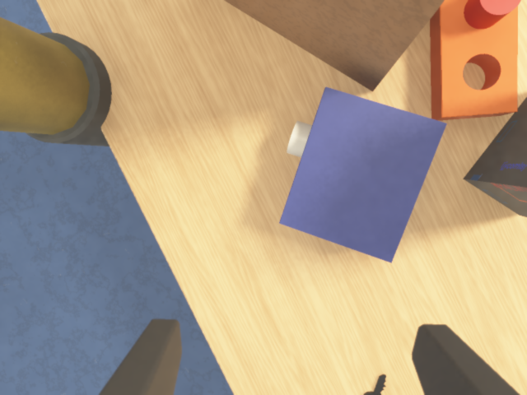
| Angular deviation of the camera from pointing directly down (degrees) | 11° |
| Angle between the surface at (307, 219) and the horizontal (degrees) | 0° |
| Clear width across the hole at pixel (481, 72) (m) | 0.024 metres |
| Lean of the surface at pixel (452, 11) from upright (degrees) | 90° |
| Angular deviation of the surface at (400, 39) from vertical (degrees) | 0° |
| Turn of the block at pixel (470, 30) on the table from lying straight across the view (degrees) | 86° |
